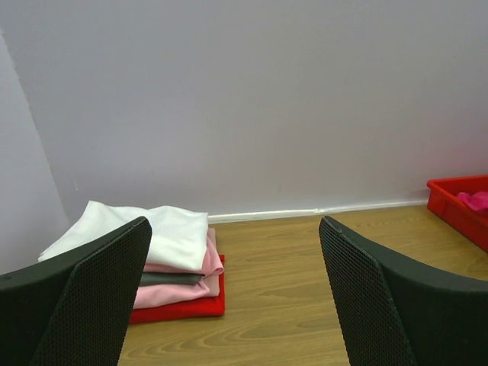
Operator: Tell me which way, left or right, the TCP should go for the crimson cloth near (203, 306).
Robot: left
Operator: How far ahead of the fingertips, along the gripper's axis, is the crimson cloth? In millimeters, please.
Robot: 81
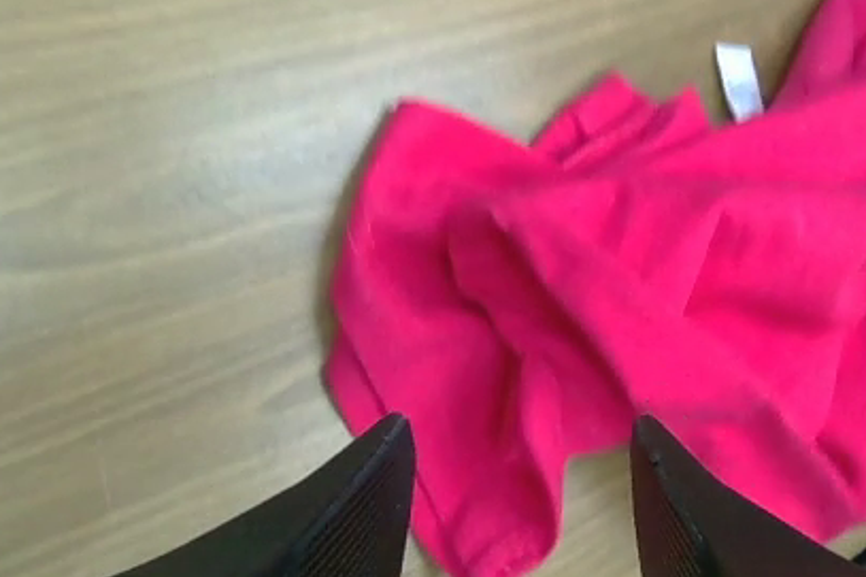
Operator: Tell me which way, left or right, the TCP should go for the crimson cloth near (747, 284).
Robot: right
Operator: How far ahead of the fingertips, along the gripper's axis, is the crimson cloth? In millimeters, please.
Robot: 117
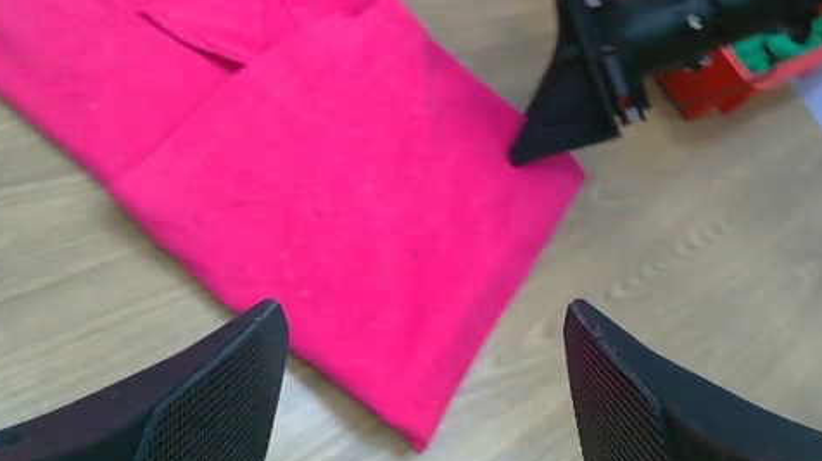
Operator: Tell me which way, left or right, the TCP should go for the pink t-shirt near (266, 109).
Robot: left
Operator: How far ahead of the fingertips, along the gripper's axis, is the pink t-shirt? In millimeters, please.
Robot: 241
